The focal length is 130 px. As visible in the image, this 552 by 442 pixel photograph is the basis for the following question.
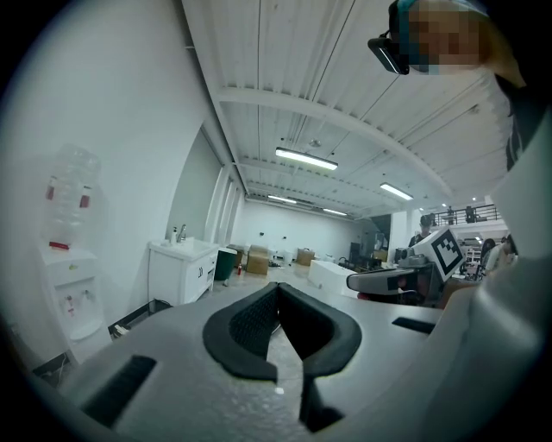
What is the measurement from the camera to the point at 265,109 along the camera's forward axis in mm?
1633

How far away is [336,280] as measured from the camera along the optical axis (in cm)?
239.0

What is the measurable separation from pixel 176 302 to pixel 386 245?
640.3 cm

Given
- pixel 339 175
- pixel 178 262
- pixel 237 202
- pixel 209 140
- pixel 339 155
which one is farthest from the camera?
pixel 237 202

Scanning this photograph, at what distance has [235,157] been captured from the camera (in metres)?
2.89

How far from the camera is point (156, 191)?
3.385 feet

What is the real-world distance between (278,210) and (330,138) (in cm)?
338.4

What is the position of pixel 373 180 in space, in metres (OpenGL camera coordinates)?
(2.554, 0.965, -2.815)

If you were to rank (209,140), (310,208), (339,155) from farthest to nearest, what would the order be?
(310,208)
(339,155)
(209,140)

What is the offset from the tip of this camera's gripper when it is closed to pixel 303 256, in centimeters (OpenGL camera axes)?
(128.3, -170.8, -560.5)

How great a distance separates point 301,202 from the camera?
15.497 feet

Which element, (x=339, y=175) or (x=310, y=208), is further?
(x=310, y=208)

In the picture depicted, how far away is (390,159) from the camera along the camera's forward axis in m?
1.91

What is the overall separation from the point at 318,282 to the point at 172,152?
381.8 centimetres

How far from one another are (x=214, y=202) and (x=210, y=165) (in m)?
0.91

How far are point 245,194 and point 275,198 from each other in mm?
1142

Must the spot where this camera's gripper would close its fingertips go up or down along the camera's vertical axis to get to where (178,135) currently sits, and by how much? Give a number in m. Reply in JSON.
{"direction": "up", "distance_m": 0.971}

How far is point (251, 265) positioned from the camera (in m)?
3.40

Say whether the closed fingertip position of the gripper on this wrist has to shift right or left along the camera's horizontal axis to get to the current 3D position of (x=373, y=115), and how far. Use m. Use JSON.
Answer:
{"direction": "right", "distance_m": 1.330}

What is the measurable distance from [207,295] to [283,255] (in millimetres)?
4345

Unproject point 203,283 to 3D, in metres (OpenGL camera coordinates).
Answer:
(-0.973, -0.901, -1.552)

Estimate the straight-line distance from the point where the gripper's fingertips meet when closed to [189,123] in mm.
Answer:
1933

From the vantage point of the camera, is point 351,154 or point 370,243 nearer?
point 351,154

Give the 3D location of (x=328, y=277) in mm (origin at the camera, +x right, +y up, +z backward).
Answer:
(1223, -1362, -2709)

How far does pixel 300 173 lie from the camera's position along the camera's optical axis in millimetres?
3378

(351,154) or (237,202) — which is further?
(237,202)

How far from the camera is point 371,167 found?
2353 millimetres
